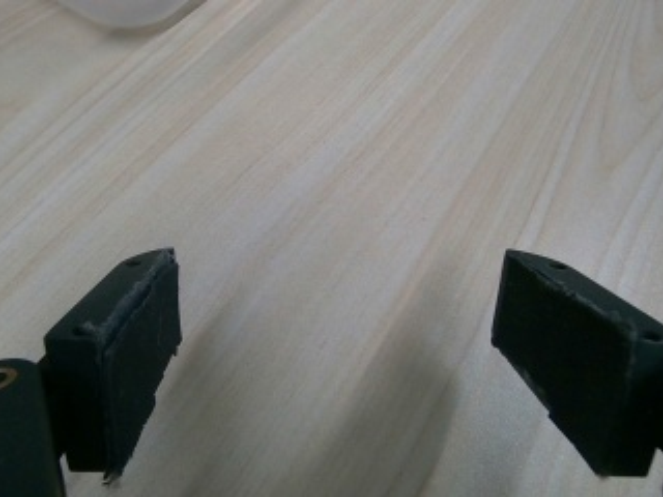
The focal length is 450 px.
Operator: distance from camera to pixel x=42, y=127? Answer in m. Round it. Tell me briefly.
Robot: Somewhere near 0.14m.
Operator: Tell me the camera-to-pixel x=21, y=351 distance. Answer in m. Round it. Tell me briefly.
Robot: Pixel x=21, y=351 sits about 0.11m away.
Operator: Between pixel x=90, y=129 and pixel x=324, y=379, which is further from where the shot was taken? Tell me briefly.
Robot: My answer is pixel x=90, y=129.
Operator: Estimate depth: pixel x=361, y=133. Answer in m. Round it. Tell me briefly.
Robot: The depth is 0.15m.
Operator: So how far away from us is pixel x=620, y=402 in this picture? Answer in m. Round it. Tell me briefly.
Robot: That's 0.07m.
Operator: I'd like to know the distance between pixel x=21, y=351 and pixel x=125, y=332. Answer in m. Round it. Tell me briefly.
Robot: Approximately 0.06m.
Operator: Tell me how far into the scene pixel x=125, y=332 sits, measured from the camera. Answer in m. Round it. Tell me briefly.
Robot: Pixel x=125, y=332 sits about 0.07m away.
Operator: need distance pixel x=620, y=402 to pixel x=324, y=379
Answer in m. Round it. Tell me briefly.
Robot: That's roughly 0.06m.
